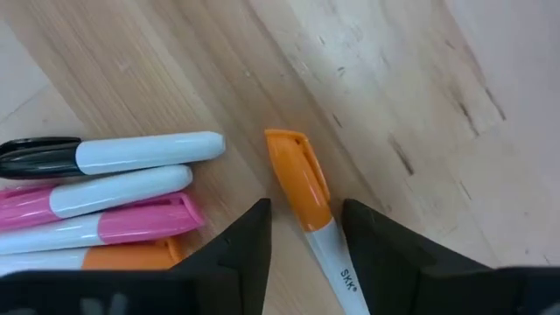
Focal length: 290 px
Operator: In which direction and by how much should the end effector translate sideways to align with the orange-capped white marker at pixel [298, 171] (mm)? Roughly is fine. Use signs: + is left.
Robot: 5
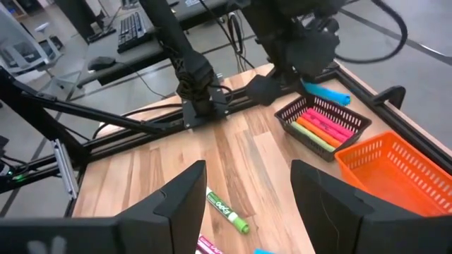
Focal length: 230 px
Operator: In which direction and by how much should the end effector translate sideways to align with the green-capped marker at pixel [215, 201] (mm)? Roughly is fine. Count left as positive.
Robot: 32
